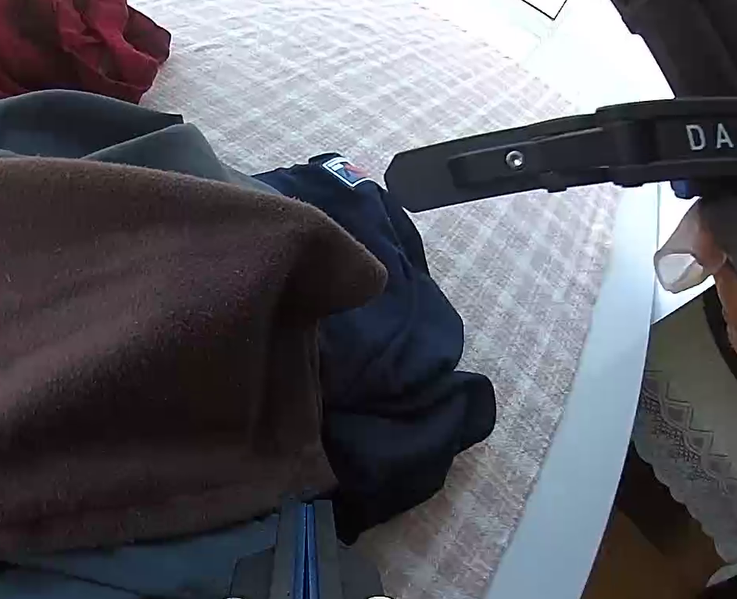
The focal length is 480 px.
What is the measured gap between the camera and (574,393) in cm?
31.5

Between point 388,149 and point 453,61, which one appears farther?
point 453,61

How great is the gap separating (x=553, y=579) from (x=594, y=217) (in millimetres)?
353

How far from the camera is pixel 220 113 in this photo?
342 millimetres

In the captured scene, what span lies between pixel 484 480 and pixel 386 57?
0.44 metres

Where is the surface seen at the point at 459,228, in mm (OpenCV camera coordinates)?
(69, -54, 357)

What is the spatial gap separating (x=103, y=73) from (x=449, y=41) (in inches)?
18.74

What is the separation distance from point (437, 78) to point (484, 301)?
0.994ft

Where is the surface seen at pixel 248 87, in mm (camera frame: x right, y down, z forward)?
(-94, -183, 374)

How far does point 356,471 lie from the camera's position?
0.19m

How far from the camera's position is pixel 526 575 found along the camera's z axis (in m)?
0.23

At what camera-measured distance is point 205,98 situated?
34.9 cm

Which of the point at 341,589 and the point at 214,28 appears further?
the point at 214,28

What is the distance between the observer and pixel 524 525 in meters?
0.24

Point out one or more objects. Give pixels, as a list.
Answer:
- brown fleece (27, 341)
- lace cloth (699, 450)

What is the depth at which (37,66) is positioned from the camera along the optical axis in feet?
0.78

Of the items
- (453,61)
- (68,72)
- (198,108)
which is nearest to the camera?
(68,72)

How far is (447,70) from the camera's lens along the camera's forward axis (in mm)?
521
